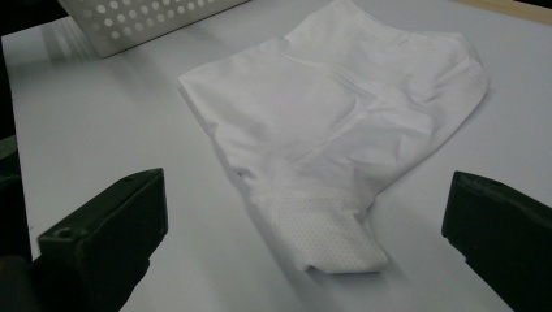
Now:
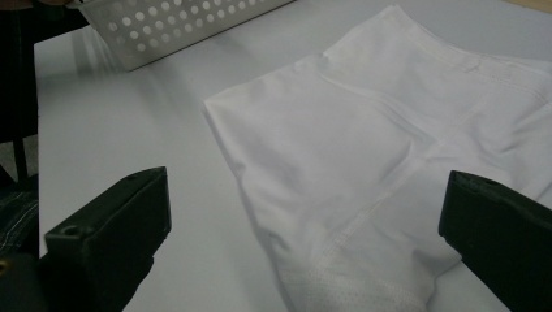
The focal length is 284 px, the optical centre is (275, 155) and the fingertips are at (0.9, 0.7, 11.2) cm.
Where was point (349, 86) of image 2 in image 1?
[306, 61]
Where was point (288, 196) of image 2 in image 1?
[255, 143]
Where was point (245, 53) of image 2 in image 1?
[214, 40]
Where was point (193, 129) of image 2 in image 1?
[168, 102]
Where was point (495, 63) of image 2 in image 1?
[420, 36]
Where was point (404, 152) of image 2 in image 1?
[351, 107]
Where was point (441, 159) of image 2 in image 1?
[380, 109]
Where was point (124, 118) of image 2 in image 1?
[101, 98]
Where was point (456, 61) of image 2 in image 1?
[392, 37]
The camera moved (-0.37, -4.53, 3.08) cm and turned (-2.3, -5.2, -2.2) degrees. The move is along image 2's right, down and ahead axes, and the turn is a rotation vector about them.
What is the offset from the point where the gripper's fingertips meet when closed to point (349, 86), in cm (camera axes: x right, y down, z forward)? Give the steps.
Match in image 1: (306, 61)
Lens distortion: small
Without the rotation = (306, 61) rotated by (2.3, 5.2, 2.2) degrees = (337, 48)
Shift in y = 48 - 86 = -38 px
Pixels from centre = 48 - 155 = -107 px
Depth = (focal length * move down - pixels from centre * move ahead) / shift = (284 * (-4.53) - (-107) * 3.08) / (-38) = (-1286.52 - (-329.56)) / (-38) = -956.96 / (-38) = 25.2 cm
Right of the camera = (x - centre x) * depth / focal length = (349 - 275) * 25.2 / 284 = 6.6 cm
Down from the camera = (y - centre y) * depth / focal length = (86 - 155) * 25.2 / 284 = -6.1 cm
From the fingertips = (right, down, depth) - fingertips = (6.6, -6.1, 25.2) - (0.9, 0.7, 11.2) = (5.7, -6.8, 14.0) cm
Between the fingers? no
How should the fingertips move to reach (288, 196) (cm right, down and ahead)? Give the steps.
Match in image 1: (255, 143)
Lens distortion: small
Without the rotation = (255, 143) rotated by (2.3, 5.2, 2.2) degrees = (281, 131)
Shift in y = 131 - 196 = -65 px
Pixels from centre = 131 - 155 = -24 px
Depth = (focal length * move down - pixels from centre * move ahead) / shift = (284 * (-4.53) - (-24) * 3.08) / (-65) = (-1286.52 - (-73.92)) / (-65) = -1212.6 / (-65) = 18.7 cm
Right of the camera = (x - centre x) * depth / focal length = (288 - 275) * 18.7 / 284 = 0.9 cm
Down from the camera = (y - centre y) * depth / focal length = (196 - 155) * 18.7 / 284 = 2.7 cm
From the fingertips = (right, down, depth) - fingertips = (0.9, 2.7, 18.7) - (0.9, 0.7, 11.2) = (0.0, 2.0, 7.5) cm
Between the fingers? no
